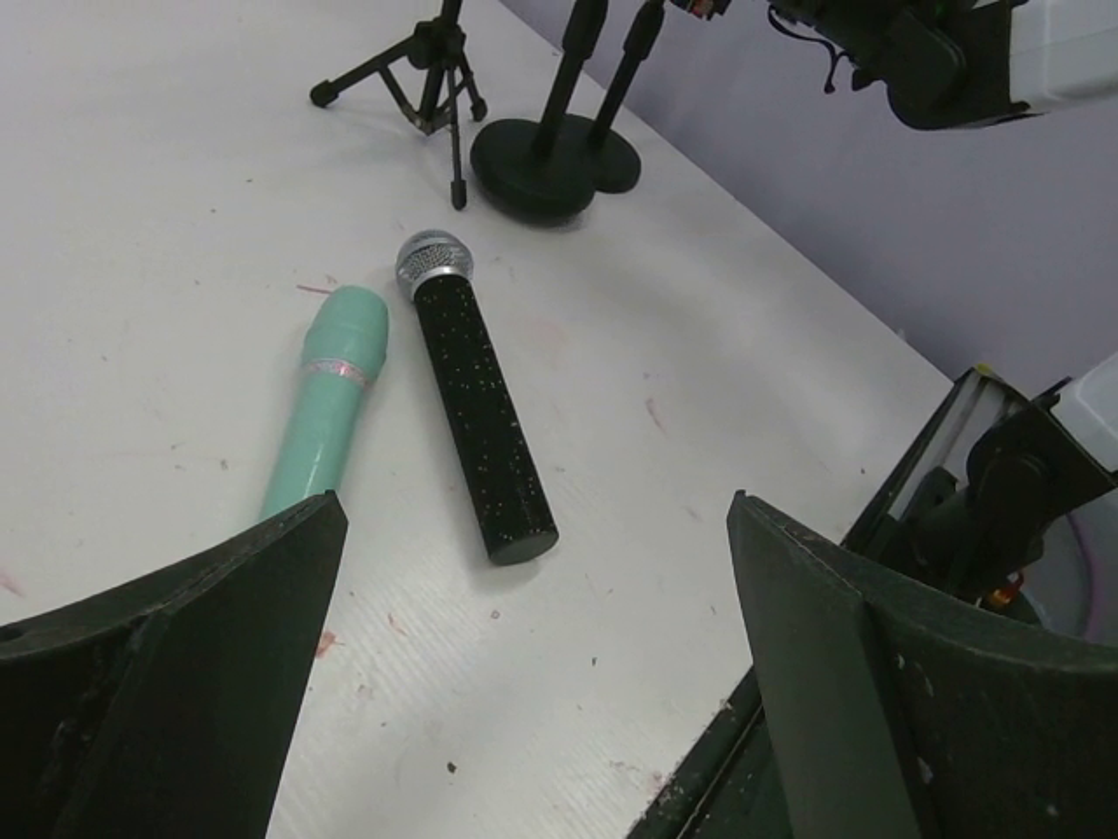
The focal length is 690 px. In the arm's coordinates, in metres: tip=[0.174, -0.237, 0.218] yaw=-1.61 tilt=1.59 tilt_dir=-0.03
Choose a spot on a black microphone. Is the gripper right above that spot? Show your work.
Black microphone: at (432, 263)
Spot straight below the gripper: (378, 763)
Offset right in the picture ≈ -0.025 m (measured in the arm's xy plane; from this camera angle, the point appears right of the landing spot)
Offset up in the picture ≈ 0.280 m
Picture right, in the arm's axes = (cos(yaw), sin(yaw)) = (cos(-1.61), sin(-1.61)) = (-0.039, -0.999)
Picture up, in the arm's axes = (-sin(yaw), cos(yaw)) = (0.999, -0.039)
Move = offset right · picture right + offset up · picture up = -0.025 · (-0.039, -0.999) + 0.280 · (0.999, -0.039) = (0.281, 0.014) m
Target = tip + move = (0.174, -0.237) + (0.281, 0.014) = (0.455, -0.223) m
Length of the move = √(0.281² + 0.014²) = 0.281 m
Lined up (within 0.02 m)? 0.281 ≥ 0.02, so no
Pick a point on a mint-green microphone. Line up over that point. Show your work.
Mint-green microphone: at (346, 336)
Spot straight below the gripper: (378, 763)
Offset right in the picture ≈ -0.062 m
Offset up in the picture ≈ 0.201 m
Picture right, in the arm's axes = (cos(yaw), sin(yaw)) = (cos(-1.61), sin(-1.61)) = (-0.039, -0.999)
Picture up, in the arm's axes = (-sin(yaw), cos(yaw)) = (0.999, -0.039)
Move = offset right · picture right + offset up · picture up = -0.062 · (-0.039, -0.999) + 0.201 · (0.999, -0.039) = (0.203, 0.054) m
Target = tip + move = (0.174, -0.237) + (0.203, 0.054) = (0.377, -0.183) m
Length of the move = √(0.203² + 0.054²) = 0.210 m
Lined up before the move (within 0.02 m)? 0.210 ≥ 0.02, so no
